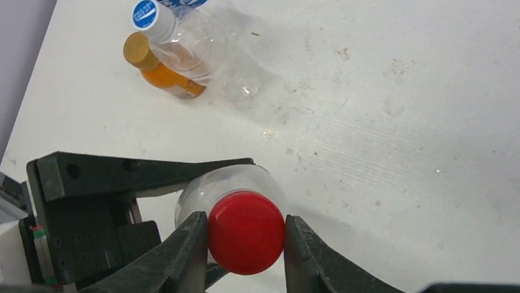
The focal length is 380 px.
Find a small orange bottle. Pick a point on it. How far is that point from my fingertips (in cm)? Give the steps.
Where the fingertips would meet: pixel (245, 218), depth ≈ 14.9 cm
Small orange bottle: pixel (135, 44), depth ≈ 44.4 cm
Ahead = object depth − fingertip depth = 44.4 − 14.9 = 29.5 cm
Right of the fingertips ≈ -13.4 cm
Down from the fingertips ≈ -16.7 cm
Straight-line distance = √(ahead² + right² + down²) = √(29.5² + (-13.4)² + (-16.7)²) = 36.5 cm
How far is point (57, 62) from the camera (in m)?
0.65
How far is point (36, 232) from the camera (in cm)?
17.6
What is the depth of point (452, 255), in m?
0.41
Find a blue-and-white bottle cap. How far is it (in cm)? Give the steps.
Location: (153, 18)
Opposite edges: (138, 3), (169, 35)
Size in the image = √((169 − 138)² + (35 − 3)²) = 45 px
Real size ≈ 3.6 cm
Depth = focal length × real size ÷ size in the image = 380 × 3.6 ÷ 45 = 30.4 cm
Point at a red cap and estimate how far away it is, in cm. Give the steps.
Location: (246, 220)
Opposite edges: (246, 191), (246, 274)
Size in the image = 274 − 191 = 83 px
Real size ≈ 3.2 cm
Depth = focal length × real size ÷ size in the image = 380 × 3.2 ÷ 83 = 14.7 cm
